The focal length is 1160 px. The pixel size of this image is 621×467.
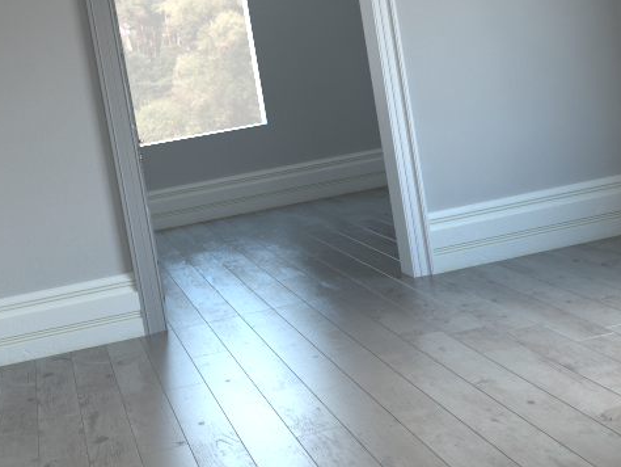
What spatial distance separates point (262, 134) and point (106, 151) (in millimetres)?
4369

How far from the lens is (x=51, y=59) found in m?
6.17

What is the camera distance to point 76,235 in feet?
20.8

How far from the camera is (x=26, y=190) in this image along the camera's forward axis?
6232 mm

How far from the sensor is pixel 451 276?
263 inches

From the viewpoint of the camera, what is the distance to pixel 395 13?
656 centimetres

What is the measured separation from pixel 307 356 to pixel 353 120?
555 cm

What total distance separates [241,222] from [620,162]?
3.92 meters

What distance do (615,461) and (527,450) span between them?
31 cm

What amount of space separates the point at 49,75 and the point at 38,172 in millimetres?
527

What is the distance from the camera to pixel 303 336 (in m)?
5.88

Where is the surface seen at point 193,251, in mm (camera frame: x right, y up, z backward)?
(-907, -135, -8984)

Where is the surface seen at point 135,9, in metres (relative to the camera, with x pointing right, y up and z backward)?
(-1.91, 2.43, -12.49)

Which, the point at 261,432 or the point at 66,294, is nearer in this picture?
the point at 261,432

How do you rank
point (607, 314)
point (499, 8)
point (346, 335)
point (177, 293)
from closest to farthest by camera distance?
point (607, 314) → point (346, 335) → point (499, 8) → point (177, 293)

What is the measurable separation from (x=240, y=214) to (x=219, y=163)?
50 centimetres

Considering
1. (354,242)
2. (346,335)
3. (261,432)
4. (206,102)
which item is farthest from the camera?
(206,102)

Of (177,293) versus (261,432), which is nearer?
(261,432)

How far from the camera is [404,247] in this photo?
6873mm

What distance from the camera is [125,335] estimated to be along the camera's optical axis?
253 inches

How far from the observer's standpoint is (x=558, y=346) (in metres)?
5.02

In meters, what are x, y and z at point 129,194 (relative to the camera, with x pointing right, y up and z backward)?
(-1.00, 0.21, -6.34)

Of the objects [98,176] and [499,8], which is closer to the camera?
[98,176]
